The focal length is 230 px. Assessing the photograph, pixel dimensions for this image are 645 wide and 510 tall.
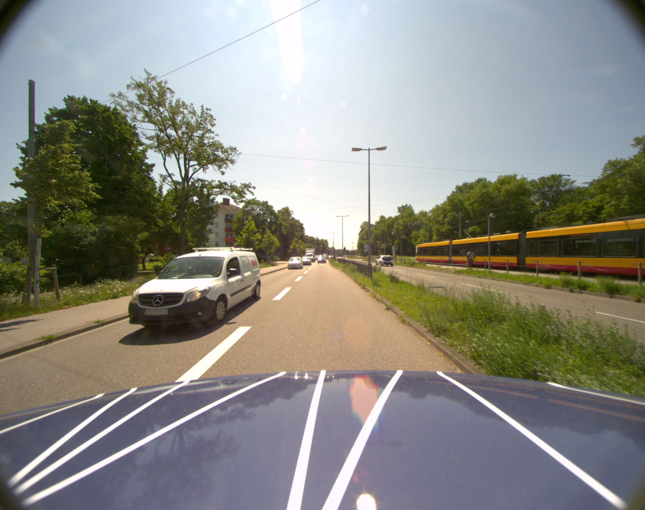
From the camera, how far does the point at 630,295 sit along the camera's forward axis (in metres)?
7.88

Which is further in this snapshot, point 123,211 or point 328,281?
point 123,211

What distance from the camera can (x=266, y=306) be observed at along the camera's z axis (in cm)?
759

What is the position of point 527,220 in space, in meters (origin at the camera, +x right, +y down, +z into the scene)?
(52.83, -9.65, 58.85)

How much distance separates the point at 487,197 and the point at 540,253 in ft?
196

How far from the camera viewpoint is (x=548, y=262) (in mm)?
17008

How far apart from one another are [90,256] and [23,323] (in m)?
7.58

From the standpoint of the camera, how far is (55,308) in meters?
6.81

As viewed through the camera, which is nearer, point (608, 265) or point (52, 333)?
point (52, 333)

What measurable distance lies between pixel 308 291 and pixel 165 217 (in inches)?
825

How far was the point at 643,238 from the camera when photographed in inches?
471

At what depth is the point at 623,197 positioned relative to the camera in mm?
37955

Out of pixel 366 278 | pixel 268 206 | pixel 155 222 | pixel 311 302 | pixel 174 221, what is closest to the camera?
pixel 311 302

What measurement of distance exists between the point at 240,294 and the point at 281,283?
24.5 feet

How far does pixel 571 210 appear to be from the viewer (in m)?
48.4

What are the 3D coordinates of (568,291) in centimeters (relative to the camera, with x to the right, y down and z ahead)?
(1038, 145, 959)

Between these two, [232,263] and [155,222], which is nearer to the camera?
[232,263]

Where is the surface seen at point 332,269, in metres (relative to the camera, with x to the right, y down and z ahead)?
(1.01, 1.31, 25.30)

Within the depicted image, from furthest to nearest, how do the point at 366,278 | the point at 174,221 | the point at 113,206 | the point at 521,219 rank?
1. the point at 521,219
2. the point at 174,221
3. the point at 113,206
4. the point at 366,278

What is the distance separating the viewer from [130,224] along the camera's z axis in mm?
13782

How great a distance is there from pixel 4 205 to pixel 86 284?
62.6 m

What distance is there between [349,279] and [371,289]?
5.70 meters

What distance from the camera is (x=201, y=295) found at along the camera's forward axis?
15.9 feet
